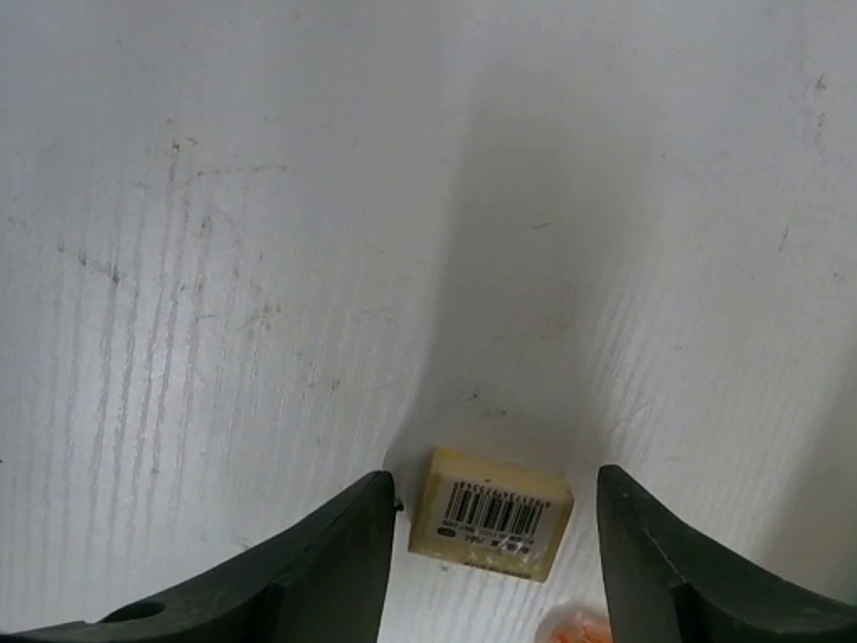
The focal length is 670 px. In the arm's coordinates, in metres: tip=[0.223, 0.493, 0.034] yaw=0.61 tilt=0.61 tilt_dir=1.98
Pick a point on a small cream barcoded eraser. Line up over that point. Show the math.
Small cream barcoded eraser: pixel (490, 514)
Going straight down, the gripper lands at: (495, 482)
Gap right in the picture ≈ -0.001 m
Gap up in the picture ≈ -0.005 m
Picture right, in the arm's axes = (cos(yaw), sin(yaw)) = (cos(0.61), sin(0.61)) = (0.820, 0.573)
Picture up, in the arm's axes = (-sin(yaw), cos(yaw)) = (-0.573, 0.820)
Move = gap right × picture right + gap up × picture up = -0.001 × (0.820, 0.573) + (-0.005) × (-0.573, 0.820) = (0.002, -0.005) m
Goal = tip + move = (0.223, 0.493) + (0.002, -0.005) = (0.225, 0.488) m
Length of the move = √(0.002² + (-0.005)²) = 0.005 m
Lined up before moving (within 0.02 m)? 0.005 < 0.02, so yes
